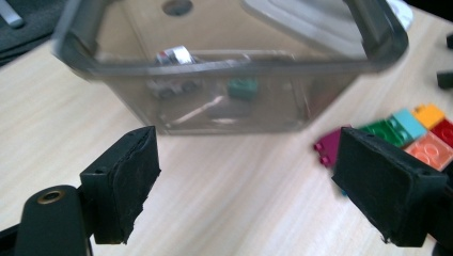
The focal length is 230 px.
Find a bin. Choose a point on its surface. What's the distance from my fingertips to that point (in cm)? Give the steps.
Where the fingertips would meet: at (245, 143), depth ≈ 11.4 cm
Bin: at (216, 66), depth ≈ 14.5 cm
Ahead = object depth − fingertip depth = 14.5 − 11.4 = 3.1 cm
Right of the fingertips ≈ -1.6 cm
Down from the fingertips ≈ -4.6 cm
Total distance = √(ahead² + right² + down²) = √(3.1² + (-1.6)² + (-4.6)²) = 5.8 cm
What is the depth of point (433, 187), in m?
0.061
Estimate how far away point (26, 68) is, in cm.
31.1
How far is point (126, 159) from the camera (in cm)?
7.3
